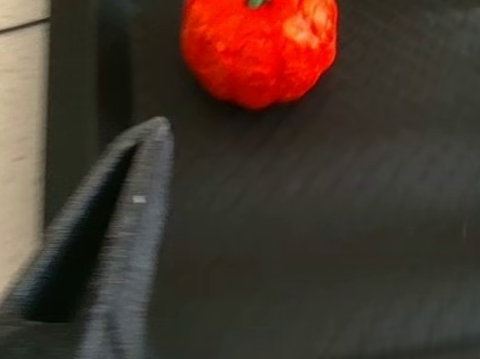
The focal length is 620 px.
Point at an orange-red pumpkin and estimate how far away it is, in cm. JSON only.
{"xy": [260, 26], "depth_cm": 28.4}
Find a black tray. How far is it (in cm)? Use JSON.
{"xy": [397, 211], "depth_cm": 30.0}
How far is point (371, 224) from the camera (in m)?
0.297
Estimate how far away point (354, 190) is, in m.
0.307
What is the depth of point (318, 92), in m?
0.334
